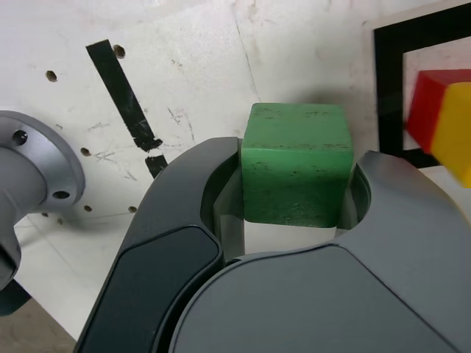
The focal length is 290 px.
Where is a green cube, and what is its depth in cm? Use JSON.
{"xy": [298, 166], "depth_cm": 9.8}
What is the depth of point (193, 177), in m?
0.092
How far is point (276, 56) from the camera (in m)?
0.190
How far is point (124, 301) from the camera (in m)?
0.060
